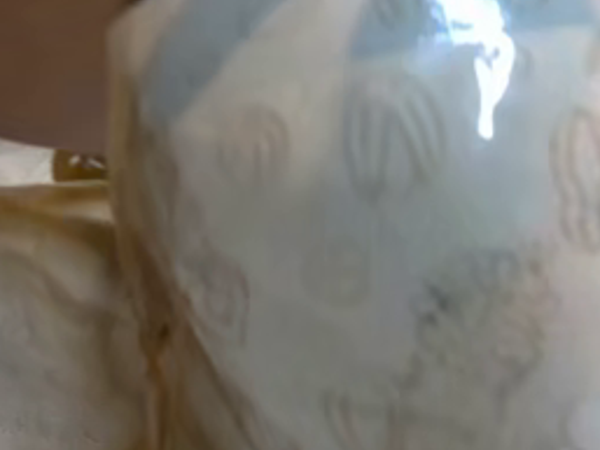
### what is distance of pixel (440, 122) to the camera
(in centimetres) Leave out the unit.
7.1

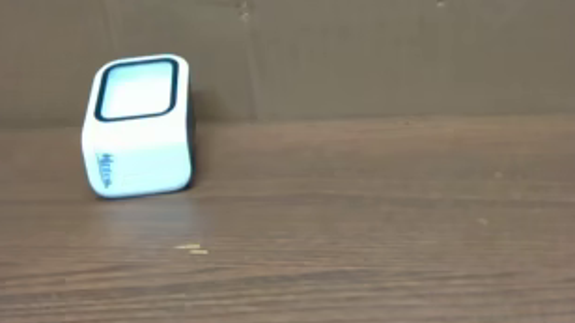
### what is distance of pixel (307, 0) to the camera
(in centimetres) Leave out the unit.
59.6

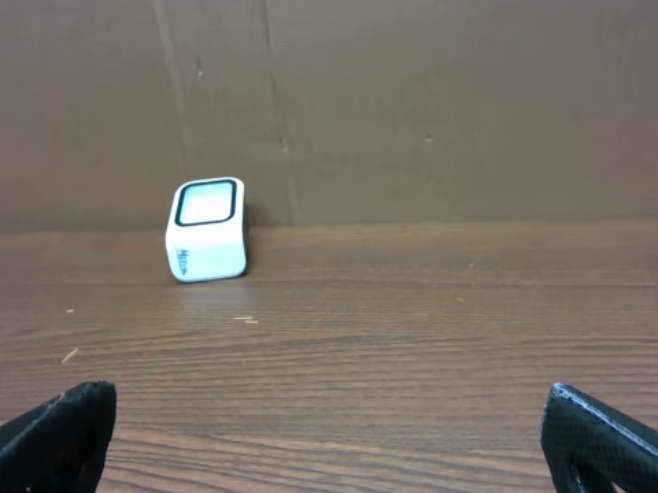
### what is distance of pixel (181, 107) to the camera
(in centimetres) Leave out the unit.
61.5

